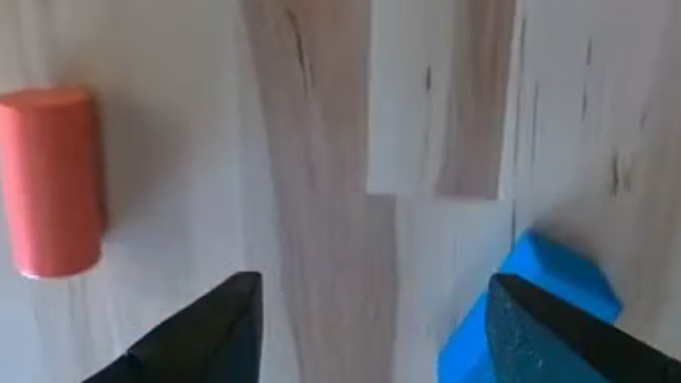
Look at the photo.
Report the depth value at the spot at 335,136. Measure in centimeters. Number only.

21.8

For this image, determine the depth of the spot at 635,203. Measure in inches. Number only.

8.4

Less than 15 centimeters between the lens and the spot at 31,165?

no

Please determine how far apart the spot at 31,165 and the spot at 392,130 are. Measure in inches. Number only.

4.6

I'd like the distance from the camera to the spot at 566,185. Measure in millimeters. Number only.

214

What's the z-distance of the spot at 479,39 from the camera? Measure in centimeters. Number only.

20.3

